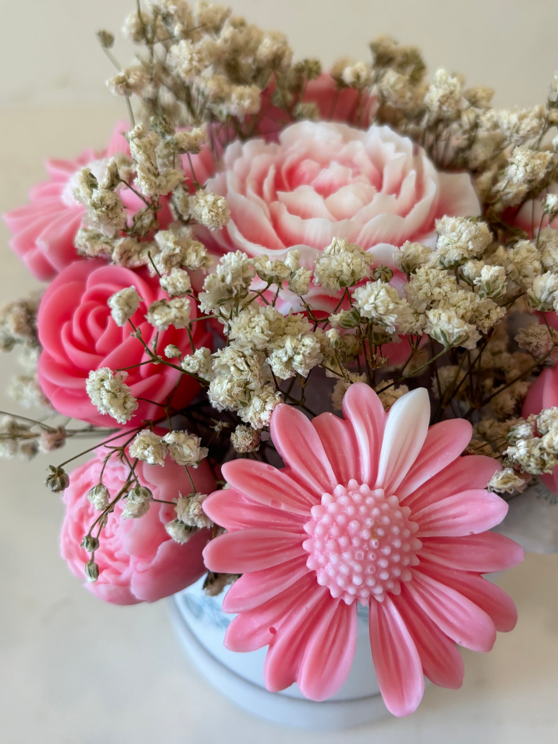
[request] If I'm looking through this camera, how far away is the textured flower center dots @ <361, 542> in inches?
[reply] That's 6.8 inches.
[request] Any idea how far the textured flower center dots @ <361, 542> is from the pink flower petal @ <395, 659> in inches?
[reply] 1.0 inches
[request] Find the distance between the pink flower petal @ <395, 659> and the camera. (in inches)
[reply] Maybe 6.9 inches.
[request] Please compute the straight-line distance between the spot at pixel <389, 430> and the spot at pixel <195, 174>. (in inches)
[reply] It's about 3.1 inches.
[request] What depth does the camera see the spot at pixel <195, 174> at in inches?
[reply] It's 8.4 inches away.
[request] Does the spot at pixel <389, 430> lie beyond 4 inches of the camera? Answer yes or no.
[reply] Yes.
[request] What's the z-distance of the spot at pixel <331, 175> from the camera in inches?
[reply] The camera is 8.0 inches from the spot at pixel <331, 175>.
[request] Is it more than 4 inches from the camera to the spot at pixel <62, 397>? Answer yes or no.
[reply] Yes.
